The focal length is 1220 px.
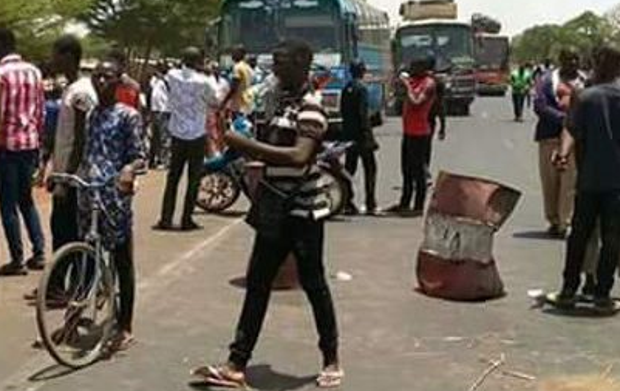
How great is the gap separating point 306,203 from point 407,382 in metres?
1.14

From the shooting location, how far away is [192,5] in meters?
56.7

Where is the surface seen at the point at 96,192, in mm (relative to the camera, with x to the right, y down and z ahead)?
(-1262, -18, 7212)

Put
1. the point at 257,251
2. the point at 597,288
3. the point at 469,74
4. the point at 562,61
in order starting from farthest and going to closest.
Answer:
the point at 469,74, the point at 562,61, the point at 597,288, the point at 257,251

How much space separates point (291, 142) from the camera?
6502 millimetres

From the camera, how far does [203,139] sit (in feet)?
42.6

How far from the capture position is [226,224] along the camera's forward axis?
13364mm

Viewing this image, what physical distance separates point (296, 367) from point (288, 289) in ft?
8.14

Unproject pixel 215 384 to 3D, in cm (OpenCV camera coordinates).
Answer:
(-50, 100, 652)

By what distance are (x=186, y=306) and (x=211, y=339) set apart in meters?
1.08

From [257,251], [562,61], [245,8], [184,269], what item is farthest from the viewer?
[245,8]

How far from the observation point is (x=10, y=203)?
31.2 feet

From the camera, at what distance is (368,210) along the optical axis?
14.2 meters

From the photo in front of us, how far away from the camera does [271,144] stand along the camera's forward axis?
6.54 metres

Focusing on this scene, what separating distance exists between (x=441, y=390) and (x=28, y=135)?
13.7 ft

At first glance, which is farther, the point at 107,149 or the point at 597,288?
the point at 597,288

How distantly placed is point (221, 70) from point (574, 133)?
14115 millimetres

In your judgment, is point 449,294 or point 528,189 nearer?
point 449,294

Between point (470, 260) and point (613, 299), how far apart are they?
1.05 m

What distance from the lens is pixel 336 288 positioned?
9.62 metres

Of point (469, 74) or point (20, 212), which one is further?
point (469, 74)

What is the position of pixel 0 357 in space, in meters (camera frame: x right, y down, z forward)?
(-1.84, 0.97, 7.25)

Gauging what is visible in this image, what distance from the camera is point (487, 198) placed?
29.8 feet
